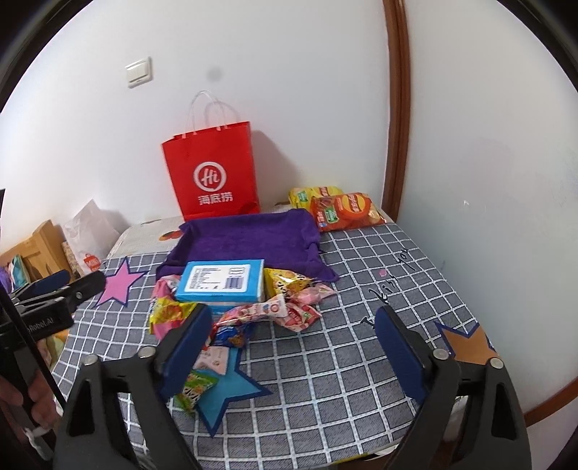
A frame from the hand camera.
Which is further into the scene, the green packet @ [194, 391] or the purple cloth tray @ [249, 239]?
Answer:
Farther: the purple cloth tray
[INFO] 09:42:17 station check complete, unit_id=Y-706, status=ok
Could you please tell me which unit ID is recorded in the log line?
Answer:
The unit ID recorded in the log line is Y-706.
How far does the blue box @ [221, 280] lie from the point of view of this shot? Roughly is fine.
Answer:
That's 371mm.
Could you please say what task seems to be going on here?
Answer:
The robot seems to be picking up or sorting the packets on the table.
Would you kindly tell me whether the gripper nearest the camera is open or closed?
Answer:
The gripper is open.
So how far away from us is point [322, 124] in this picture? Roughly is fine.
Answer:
Roughly 614mm from the viewpoint.
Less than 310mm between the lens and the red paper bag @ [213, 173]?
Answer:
no
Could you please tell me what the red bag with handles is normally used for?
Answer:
Carrying shopping or gifts.
